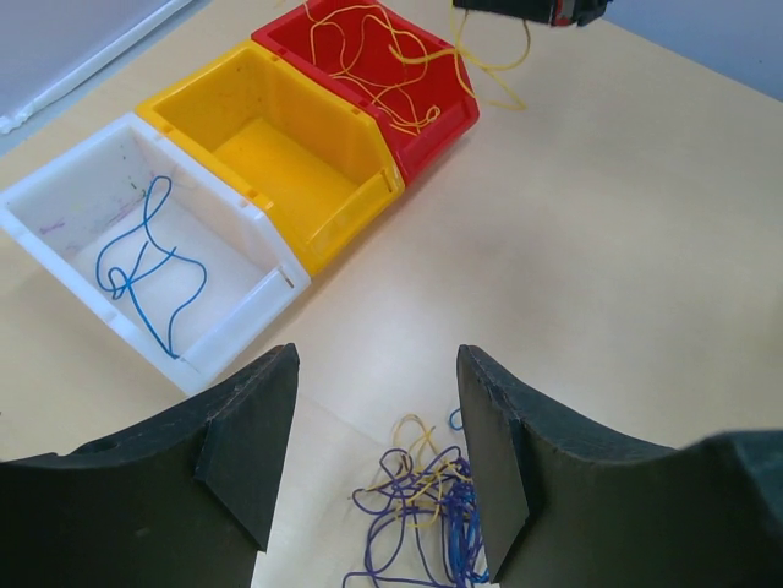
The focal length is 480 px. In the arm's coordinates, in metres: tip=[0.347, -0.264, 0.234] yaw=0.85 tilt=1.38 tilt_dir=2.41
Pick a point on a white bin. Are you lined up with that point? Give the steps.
White bin: at (64, 213)
Going straight down, the gripper lands at: (360, 467)
Offset right in the image ~ -0.225 m
Offset up in the image ~ 0.165 m
Image right, in the arm's axes = (cos(yaw), sin(yaw)) = (cos(0.85), sin(0.85)) = (0.660, 0.751)
Image up, in the arm's axes = (-sin(yaw), cos(yaw)) = (-0.751, 0.660)
Move = offset right * image right + offset up * image up = -0.225 * (0.660, 0.751) + 0.165 * (-0.751, 0.660) = (-0.272, -0.060) m
Target = tip + move = (0.347, -0.264) + (-0.272, -0.060) = (0.075, -0.324) m
Distance to move = sqrt((-0.272)**2 + (-0.060)**2) = 0.279 m
Lined up (within 0.02 m)? 0.279 >= 0.02, so no
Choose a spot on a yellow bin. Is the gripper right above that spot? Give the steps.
Yellow bin: at (302, 153)
Going straight down, the gripper lands at: (360, 467)
Offset right in the image ~ -0.064 m
Offset up in the image ~ 0.277 m
Image right, in the arm's axes = (cos(yaw), sin(yaw)) = (cos(0.85), sin(0.85)) = (0.660, 0.751)
Image up, in the arm's axes = (-sin(yaw), cos(yaw)) = (-0.751, 0.660)
Move = offset right * image right + offset up * image up = -0.064 * (0.660, 0.751) + 0.277 * (-0.751, 0.660) = (-0.250, 0.135) m
Target = tip + move = (0.347, -0.264) + (-0.250, 0.135) = (0.097, -0.129) m
Distance to move = sqrt((-0.250)**2 + 0.135**2) = 0.284 m
Lined up (within 0.02 m)? 0.284 >= 0.02, so no
